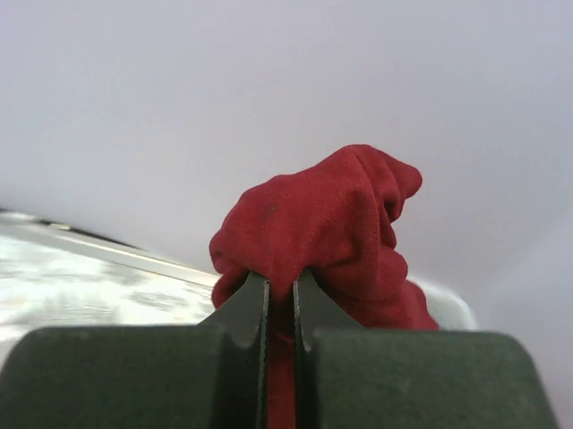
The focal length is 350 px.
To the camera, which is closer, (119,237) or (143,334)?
(143,334)

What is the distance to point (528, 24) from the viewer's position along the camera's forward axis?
1.066 feet

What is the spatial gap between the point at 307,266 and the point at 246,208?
0.107 ft

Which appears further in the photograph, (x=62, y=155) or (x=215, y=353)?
(x=62, y=155)

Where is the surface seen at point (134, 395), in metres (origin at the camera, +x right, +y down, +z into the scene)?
(-0.013, 0.015, 0.030)

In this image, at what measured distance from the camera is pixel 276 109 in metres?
0.42

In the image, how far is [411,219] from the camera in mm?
508

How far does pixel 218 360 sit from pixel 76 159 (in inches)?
23.46

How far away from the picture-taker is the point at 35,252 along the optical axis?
600mm

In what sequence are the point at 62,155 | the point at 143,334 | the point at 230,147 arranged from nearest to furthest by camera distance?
the point at 143,334, the point at 230,147, the point at 62,155

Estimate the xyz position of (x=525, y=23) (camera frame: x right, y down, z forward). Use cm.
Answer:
(22.3, -18.2, 32.5)

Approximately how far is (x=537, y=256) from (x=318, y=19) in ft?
1.42

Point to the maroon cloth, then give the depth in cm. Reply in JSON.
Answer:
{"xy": [322, 219], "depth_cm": 12.5}

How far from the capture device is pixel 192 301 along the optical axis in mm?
604

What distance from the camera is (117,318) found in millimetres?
556

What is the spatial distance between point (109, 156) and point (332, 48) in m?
0.36

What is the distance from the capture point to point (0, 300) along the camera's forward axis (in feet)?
1.75

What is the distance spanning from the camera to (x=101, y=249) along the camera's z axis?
635mm
